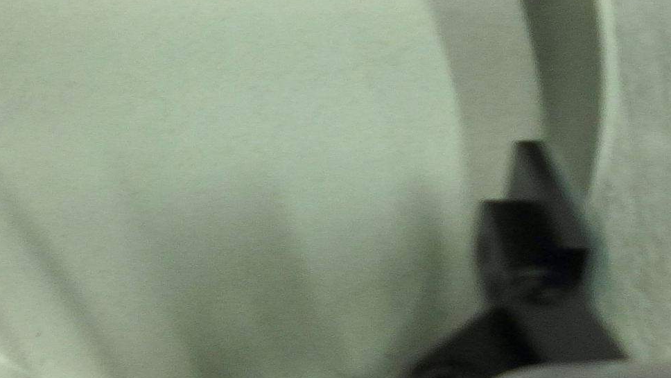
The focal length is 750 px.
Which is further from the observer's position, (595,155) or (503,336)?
(595,155)

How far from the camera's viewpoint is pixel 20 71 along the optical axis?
21.4 cm

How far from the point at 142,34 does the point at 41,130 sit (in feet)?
0.156

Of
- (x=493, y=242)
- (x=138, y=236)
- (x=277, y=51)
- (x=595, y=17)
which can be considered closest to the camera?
(x=493, y=242)

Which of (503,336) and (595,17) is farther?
(595,17)

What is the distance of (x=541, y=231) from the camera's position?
0.420ft

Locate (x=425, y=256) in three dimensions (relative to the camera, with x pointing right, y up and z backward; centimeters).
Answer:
(2.7, -2.0, -22.3)

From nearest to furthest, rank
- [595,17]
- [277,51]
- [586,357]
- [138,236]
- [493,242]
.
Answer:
[586,357]
[493,242]
[595,17]
[277,51]
[138,236]

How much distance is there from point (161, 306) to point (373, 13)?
12.4 cm

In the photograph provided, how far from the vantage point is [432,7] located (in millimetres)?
185

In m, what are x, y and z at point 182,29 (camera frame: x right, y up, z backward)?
(-0.041, 0.042, -0.200)

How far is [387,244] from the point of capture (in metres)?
0.223

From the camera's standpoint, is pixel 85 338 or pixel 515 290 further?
pixel 85 338

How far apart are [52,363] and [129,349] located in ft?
0.086

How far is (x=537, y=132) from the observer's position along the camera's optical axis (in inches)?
7.70

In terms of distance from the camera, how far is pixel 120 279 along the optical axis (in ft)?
0.813

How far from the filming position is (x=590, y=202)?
0.193 metres

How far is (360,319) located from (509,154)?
0.075m

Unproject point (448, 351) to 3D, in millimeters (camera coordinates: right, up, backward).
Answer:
(17, -24, -109)

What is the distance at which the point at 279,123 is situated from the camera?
0.209 metres

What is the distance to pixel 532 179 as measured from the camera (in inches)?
5.38

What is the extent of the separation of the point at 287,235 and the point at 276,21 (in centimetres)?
6.7

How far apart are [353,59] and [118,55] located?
0.065 meters
